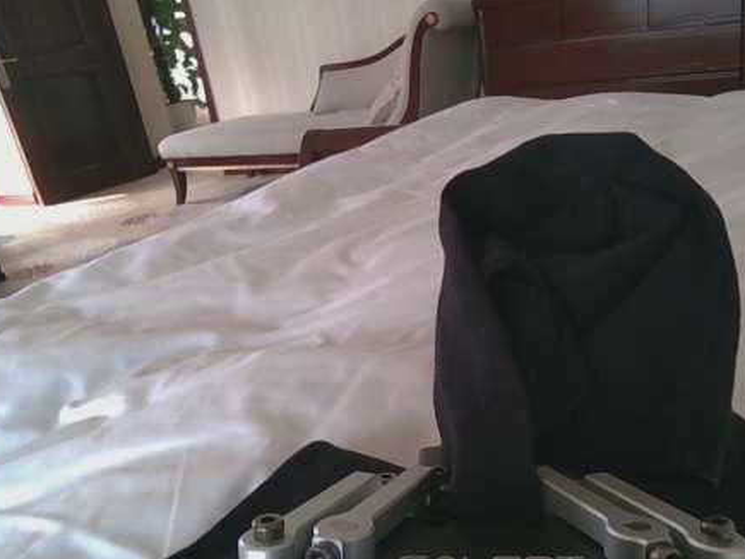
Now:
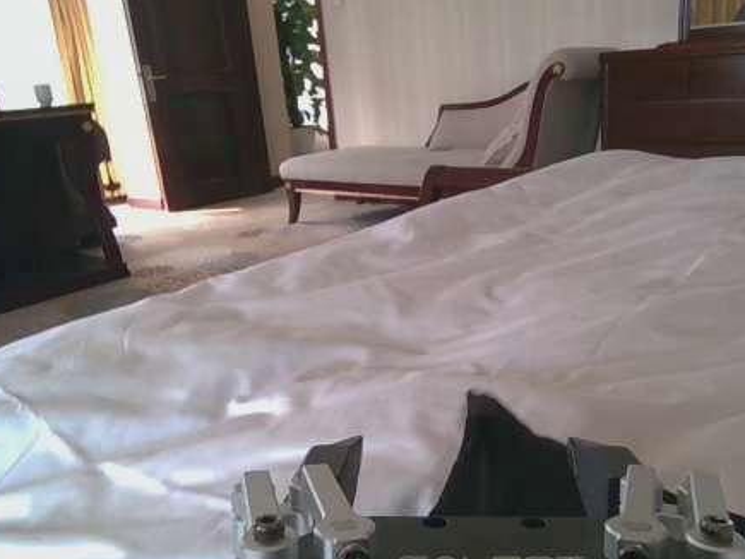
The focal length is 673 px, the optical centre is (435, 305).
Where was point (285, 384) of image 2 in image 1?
[123, 382]
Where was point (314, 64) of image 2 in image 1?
[183, 33]
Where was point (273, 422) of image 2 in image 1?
[104, 425]
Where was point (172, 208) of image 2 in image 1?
[47, 201]
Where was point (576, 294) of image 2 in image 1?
[432, 249]
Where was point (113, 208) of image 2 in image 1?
out of view
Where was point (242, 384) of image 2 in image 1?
[76, 388]
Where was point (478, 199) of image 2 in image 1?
[345, 161]
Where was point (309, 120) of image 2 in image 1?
[187, 94]
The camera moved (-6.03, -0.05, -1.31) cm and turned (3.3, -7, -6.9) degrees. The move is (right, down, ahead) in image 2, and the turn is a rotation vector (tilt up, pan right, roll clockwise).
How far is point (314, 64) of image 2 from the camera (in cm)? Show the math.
Same point in image 1: (183, 33)
Lens distortion: small
With the camera's turn undone = (183, 33) rotated by (-3.3, 7, 6.9) degrees = (307, 64)
Parallax in x = 307 − 314 = -7 px, too small to triangulate
Depth ≈ 512.4 cm
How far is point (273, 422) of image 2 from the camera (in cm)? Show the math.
Same point in image 1: (104, 425)
Lens distortion: small
With the camera's turn undone = (104, 425) rotated by (-3.3, 7, 6.9) degrees = (184, 424)
Parallax in x = 184 − 273 = -89 px
Pixels from centre = 184 − 435 = -251 px
Depth = (focal length × move right − pixels from centre × move ahead) ÷ parallax = (673 × (-6.03) − (-251) × (-1.31)) ÷ (-89) = (-4058.19 − 328.81) ÷ (-89) = -4387 ÷ (-89) = 49.3 cm
